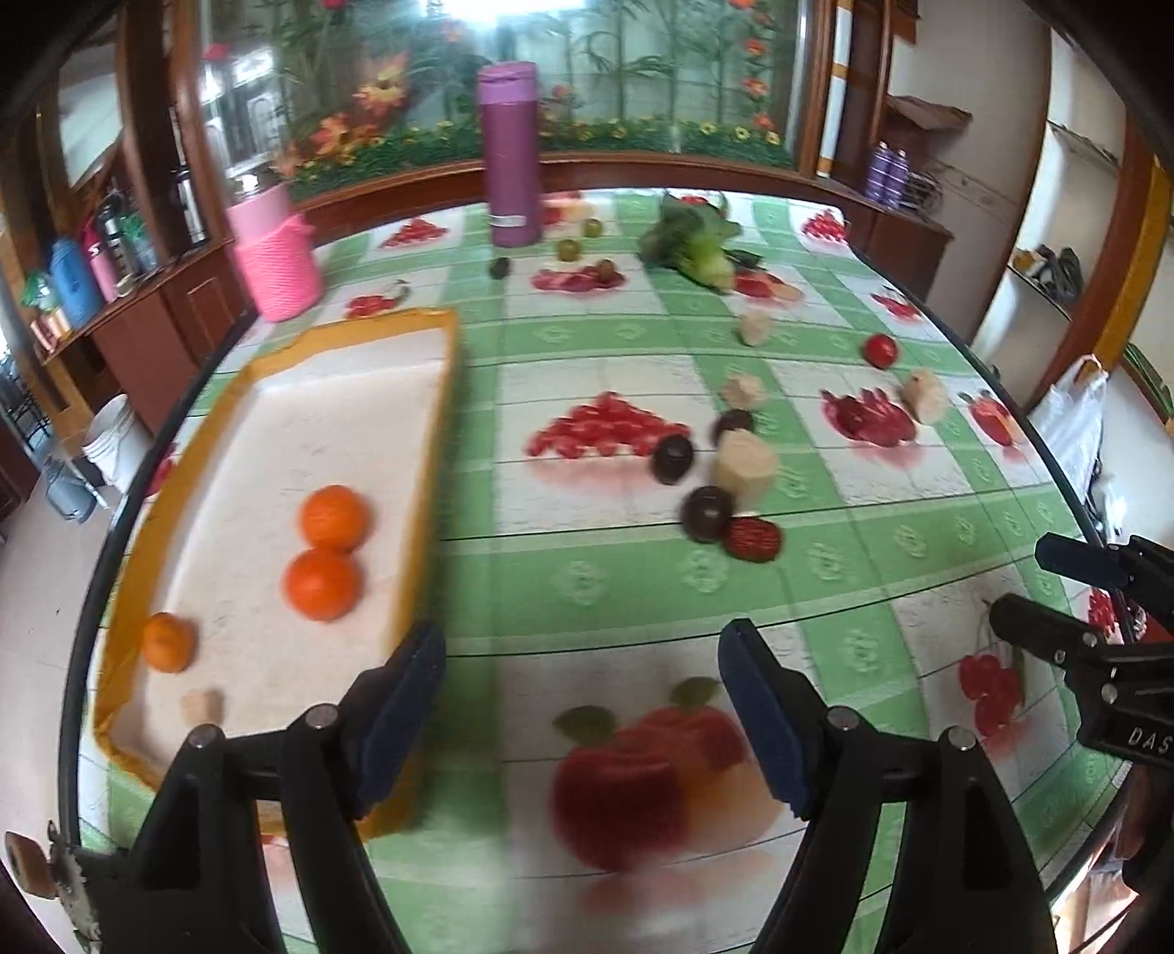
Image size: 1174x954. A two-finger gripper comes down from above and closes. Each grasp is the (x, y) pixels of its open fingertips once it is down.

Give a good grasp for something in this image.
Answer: [[829, 418], [867, 415]]

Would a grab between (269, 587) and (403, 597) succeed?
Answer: Yes

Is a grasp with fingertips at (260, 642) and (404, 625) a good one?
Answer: No

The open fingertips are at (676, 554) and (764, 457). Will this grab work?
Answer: Yes

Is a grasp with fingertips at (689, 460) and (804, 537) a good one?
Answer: Yes

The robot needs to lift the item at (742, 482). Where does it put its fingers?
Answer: [[666, 522], [784, 495]]

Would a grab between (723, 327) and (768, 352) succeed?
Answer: Yes

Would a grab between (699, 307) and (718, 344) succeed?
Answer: No

